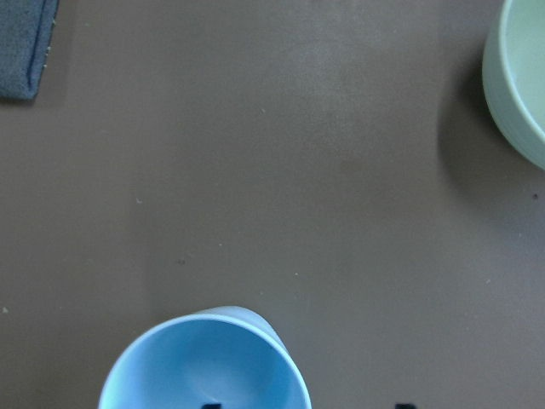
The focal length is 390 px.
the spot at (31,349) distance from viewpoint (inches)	8.8
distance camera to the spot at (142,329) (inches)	8.9
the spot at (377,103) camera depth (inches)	9.4
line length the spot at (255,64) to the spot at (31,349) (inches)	8.4
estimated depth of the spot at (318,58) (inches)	9.6
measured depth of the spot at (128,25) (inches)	9.7
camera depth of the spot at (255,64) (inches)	9.6
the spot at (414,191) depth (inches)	9.2
